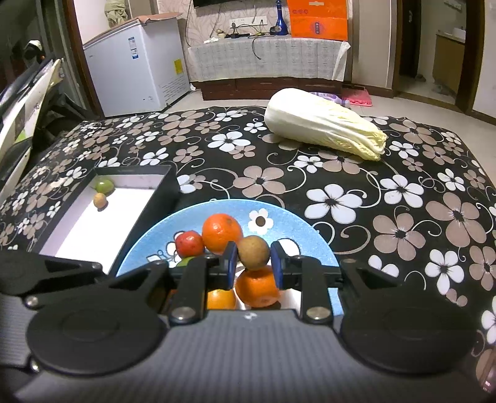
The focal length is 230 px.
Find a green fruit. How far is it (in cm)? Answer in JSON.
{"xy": [105, 186], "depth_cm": 31.8}
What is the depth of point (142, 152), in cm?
42.0
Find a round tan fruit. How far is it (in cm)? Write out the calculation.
Position in the image: (254, 252)
Opposite edges: (251, 235), (255, 269)
Span in the image = √((255 − 251)² + (269 − 235)²) = 34 px
True span ≈ 2.1 cm
Distance = focal length × true span ÷ span in the image = 230 × 2.1 ÷ 34 = 14.2 cm
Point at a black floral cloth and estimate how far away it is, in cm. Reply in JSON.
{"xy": [415, 213], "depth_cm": 23.9}
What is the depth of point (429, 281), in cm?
17.2
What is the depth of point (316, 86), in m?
1.524
